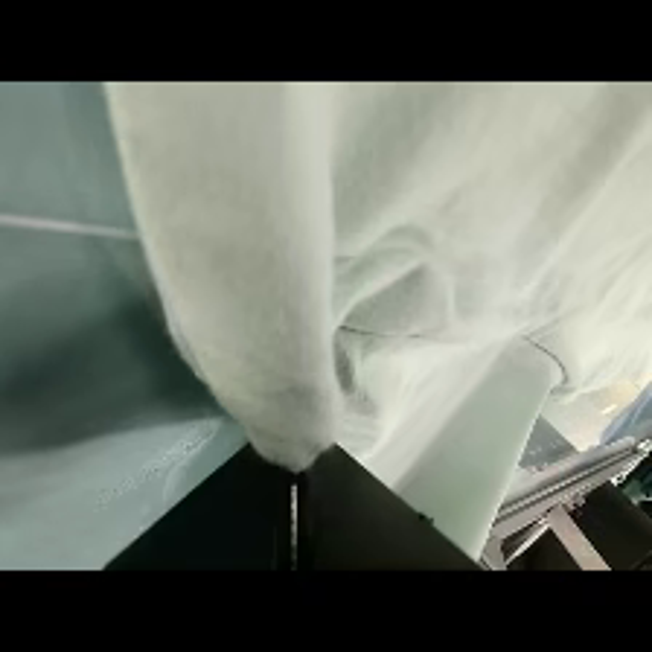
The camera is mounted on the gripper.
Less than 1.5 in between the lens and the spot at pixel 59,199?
no
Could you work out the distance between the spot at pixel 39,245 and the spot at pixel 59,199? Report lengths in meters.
about 0.007 m
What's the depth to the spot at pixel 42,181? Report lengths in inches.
about 3.3 in
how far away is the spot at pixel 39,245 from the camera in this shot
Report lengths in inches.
about 3.5 in
